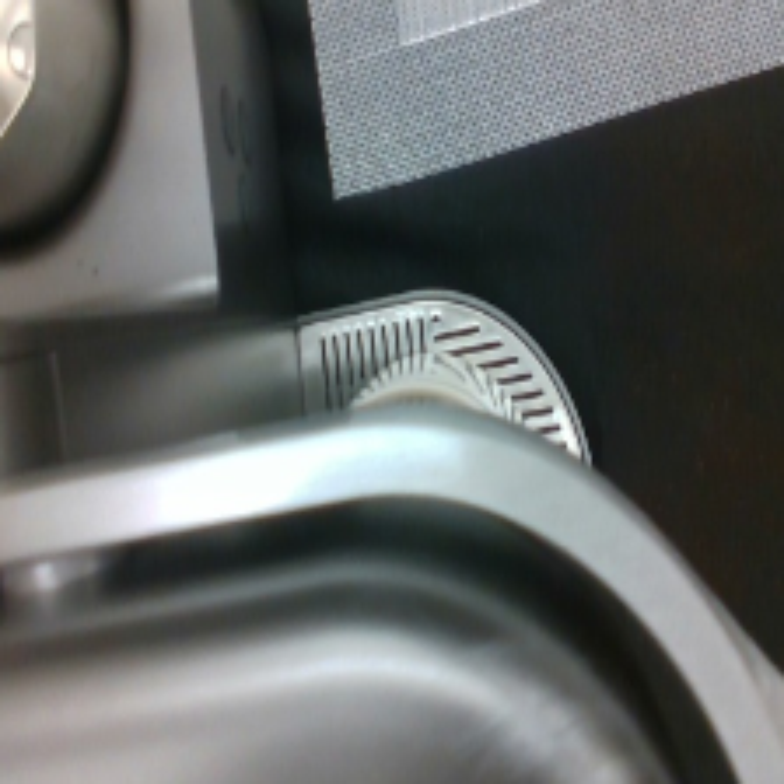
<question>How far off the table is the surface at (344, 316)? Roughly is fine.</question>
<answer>19 mm.</answer>
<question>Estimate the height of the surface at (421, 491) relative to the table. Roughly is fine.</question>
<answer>290 mm.</answer>
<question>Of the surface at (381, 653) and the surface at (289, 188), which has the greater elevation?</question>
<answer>The surface at (381, 653).</answer>
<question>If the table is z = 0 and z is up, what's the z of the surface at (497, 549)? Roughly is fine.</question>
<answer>287 mm.</answer>
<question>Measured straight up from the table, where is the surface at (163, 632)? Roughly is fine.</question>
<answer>299 mm.</answer>
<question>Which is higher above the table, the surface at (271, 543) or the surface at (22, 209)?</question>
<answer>The surface at (271, 543).</answer>
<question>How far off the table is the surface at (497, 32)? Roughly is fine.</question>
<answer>0 mm.</answer>
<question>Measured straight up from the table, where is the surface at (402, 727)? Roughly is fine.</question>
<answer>306 mm.</answer>
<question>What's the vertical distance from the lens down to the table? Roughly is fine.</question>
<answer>409 mm.</answer>
